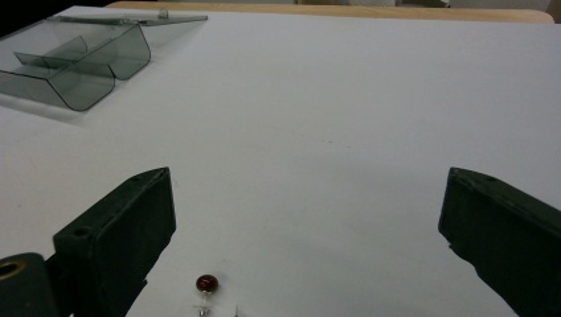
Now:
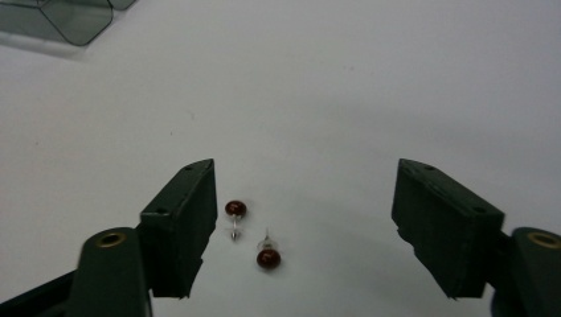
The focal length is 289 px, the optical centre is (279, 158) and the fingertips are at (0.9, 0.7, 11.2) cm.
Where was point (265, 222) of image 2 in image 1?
[236, 299]
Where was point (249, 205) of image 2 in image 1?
[221, 280]
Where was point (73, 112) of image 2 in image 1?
[61, 176]
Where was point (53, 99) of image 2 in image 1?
[44, 162]
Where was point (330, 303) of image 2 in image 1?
out of view
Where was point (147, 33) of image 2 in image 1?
[144, 102]
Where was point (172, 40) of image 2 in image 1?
[166, 109]
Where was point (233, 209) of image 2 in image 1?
[204, 284]
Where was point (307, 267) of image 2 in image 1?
out of view
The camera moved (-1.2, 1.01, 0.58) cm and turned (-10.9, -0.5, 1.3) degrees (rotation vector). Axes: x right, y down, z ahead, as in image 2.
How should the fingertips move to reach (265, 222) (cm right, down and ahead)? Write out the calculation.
Match in image 1: (236, 299)
Lens distortion: small
Without the rotation = (236, 299) rotated by (10.9, 0.5, -1.3) degrees = (244, 237)
Disparity in x = 244 - 265 = -21 px
Pixels from centre = 244 - 279 = -35 px
Depth = (focal length * move right - pixels from centre * move ahead) / disparity = (289 * (-1.2) - (-35) * 0.58) / (-21) = (-346.8 - (-20.3)) / (-21) = -326.5 / (-21) = 15.5 cm
Right of the camera = (x - centre x) * depth / focal length = (265 - 279) * 15.5 / 289 = -0.8 cm
Down from the camera = (y - centre y) * depth / focal length = (222 - 158) * 15.5 / 289 = 3.4 cm
From the fingertips = (right, down, depth) - fingertips = (-0.8, 3.4, 15.5) - (0.9, 0.7, 11.2) = (-1.7, 2.7, 4.3) cm
Between the fingers? no
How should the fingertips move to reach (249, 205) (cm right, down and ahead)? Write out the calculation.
Match in image 1: (221, 280)
Lens distortion: small
Without the rotation = (221, 280) rotated by (10.9, 0.5, -1.3) degrees = (229, 220)
Disparity in x = 229 - 249 = -20 px
Pixels from centre = 229 - 279 = -50 px
Depth = (focal length * move right - pixels from centre * move ahead) / disparity = (289 * (-1.2) - (-50) * 0.58) / (-20) = (-346.8 - (-29)) / (-20) = -317.8 / (-20) = 15.9 cm
Right of the camera = (x - centre x) * depth / focal length = (249 - 279) * 15.9 / 289 = -1.7 cm
Down from the camera = (y - centre y) * depth / focal length = (205 - 158) * 15.9 / 289 = 2.6 cm
From the fingertips = (right, down, depth) - fingertips = (-1.7, 2.6, 15.9) - (0.9, 0.7, 11.2) = (-2.6, 1.9, 4.7) cm
Between the fingers? no
